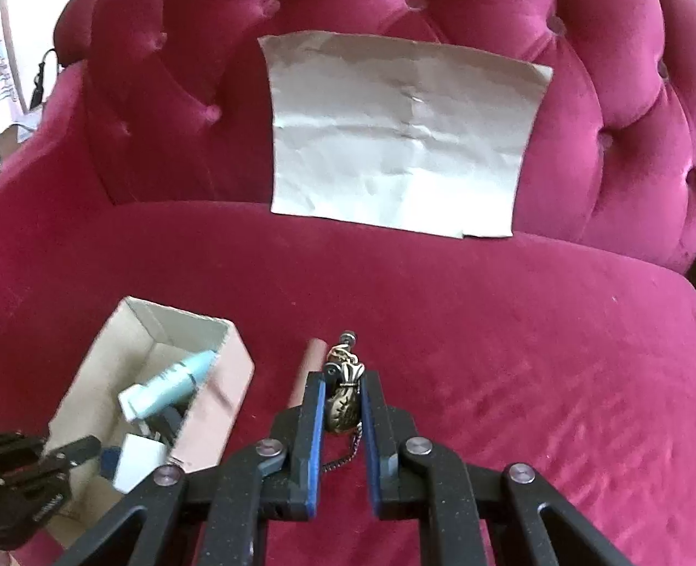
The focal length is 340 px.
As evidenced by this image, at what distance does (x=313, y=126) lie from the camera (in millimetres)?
373

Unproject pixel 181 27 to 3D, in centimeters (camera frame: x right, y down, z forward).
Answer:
(-23.6, -37.0, 33.6)

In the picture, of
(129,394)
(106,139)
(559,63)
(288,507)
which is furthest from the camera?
(106,139)

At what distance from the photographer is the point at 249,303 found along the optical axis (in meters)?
0.329

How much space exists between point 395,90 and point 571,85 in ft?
0.704

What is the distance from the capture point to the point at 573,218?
37.0 centimetres

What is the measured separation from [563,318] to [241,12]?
531 mm

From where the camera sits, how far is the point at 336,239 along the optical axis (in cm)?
38.7

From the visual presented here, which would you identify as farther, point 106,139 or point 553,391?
point 106,139

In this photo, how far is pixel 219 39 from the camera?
33.8 centimetres

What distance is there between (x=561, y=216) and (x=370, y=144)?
26.4 cm

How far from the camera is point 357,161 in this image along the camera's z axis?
0.391 metres

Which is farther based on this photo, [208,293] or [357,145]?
[357,145]

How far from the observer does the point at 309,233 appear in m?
0.396

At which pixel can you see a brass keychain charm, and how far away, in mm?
(343, 400), 113 mm

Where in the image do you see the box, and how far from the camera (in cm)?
(217, 397), 21.5 cm

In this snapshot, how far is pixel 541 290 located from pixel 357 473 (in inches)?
10.27

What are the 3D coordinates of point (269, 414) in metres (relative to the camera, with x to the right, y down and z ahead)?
(-0.063, 0.105, 0.251)

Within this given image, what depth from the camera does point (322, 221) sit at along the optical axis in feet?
1.352

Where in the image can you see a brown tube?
(307, 366)
